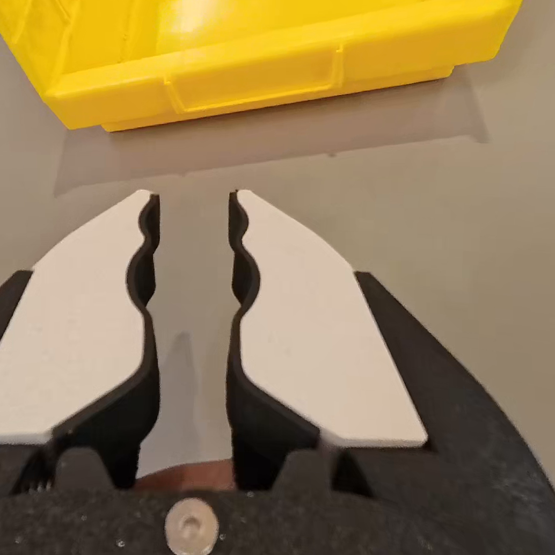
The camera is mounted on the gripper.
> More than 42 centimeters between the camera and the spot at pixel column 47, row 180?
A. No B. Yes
A
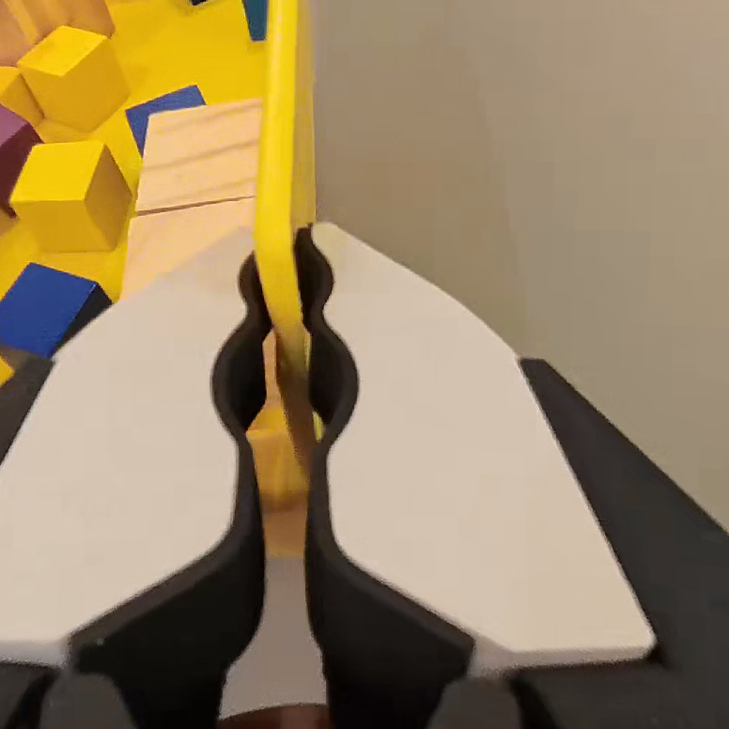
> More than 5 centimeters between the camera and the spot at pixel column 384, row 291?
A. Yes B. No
A
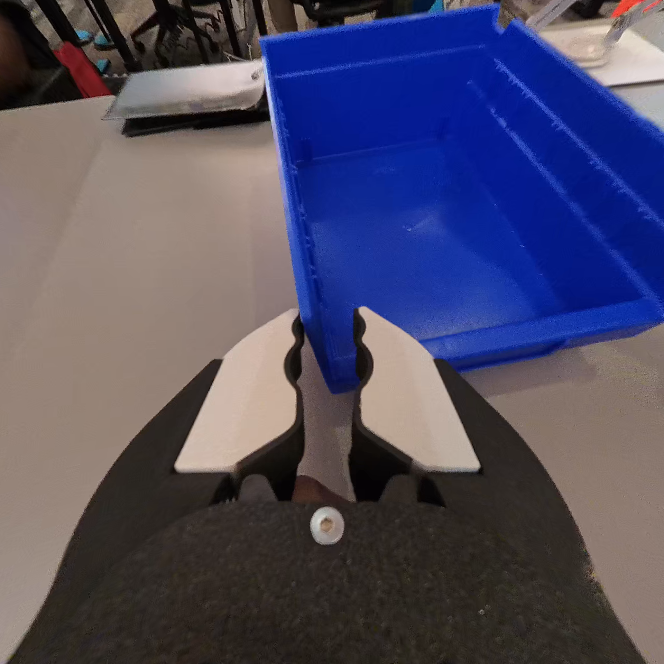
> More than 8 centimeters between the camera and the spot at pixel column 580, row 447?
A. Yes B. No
A
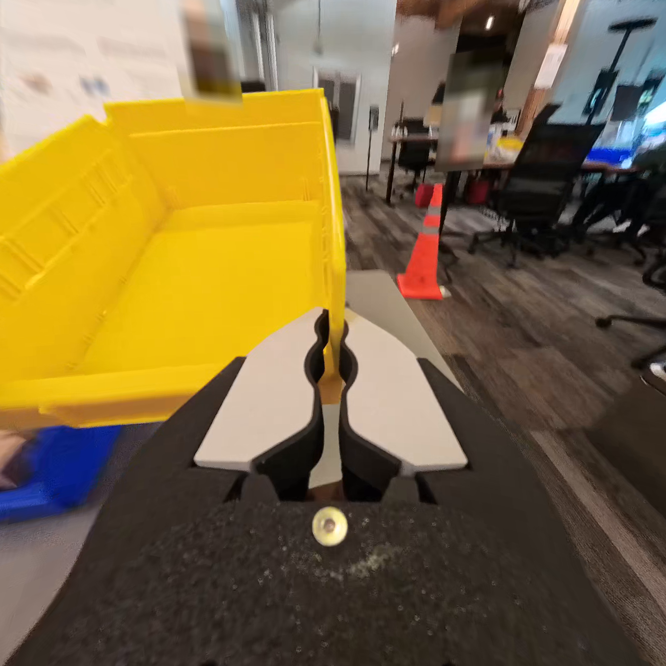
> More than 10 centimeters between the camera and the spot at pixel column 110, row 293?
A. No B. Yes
B
